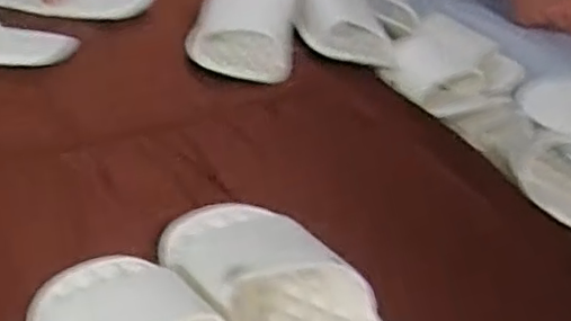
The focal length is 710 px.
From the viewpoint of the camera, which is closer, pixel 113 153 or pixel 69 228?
pixel 69 228

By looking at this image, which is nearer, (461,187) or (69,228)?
(69,228)

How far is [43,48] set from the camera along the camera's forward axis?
72.6 cm

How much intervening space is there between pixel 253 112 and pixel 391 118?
12.5cm

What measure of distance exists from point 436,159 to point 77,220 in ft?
1.001

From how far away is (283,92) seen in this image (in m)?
0.708

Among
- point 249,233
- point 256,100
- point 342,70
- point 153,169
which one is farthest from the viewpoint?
point 342,70

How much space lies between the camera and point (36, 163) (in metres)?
0.558

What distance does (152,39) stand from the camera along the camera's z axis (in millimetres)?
771

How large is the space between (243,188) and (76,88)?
0.703 feet

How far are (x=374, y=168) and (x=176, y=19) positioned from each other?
1.072ft

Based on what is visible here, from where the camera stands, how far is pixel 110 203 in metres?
0.542

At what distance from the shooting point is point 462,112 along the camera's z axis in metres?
0.817

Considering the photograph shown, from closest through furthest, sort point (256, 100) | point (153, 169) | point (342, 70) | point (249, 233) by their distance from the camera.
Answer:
point (249, 233), point (153, 169), point (256, 100), point (342, 70)

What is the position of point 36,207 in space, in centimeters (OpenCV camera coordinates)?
(-18.7, 3.5, 51.8)

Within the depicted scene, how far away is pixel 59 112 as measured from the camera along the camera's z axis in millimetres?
636

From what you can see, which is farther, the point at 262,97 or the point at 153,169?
the point at 262,97

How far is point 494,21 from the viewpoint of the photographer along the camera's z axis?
1.204 m

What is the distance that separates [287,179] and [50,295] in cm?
23.3

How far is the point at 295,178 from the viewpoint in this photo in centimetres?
60.6

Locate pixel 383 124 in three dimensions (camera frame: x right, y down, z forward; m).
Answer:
(0.086, -0.032, 0.663)

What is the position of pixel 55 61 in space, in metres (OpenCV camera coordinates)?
(-0.239, -0.104, 0.724)

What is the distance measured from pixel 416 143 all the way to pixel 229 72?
20.4cm
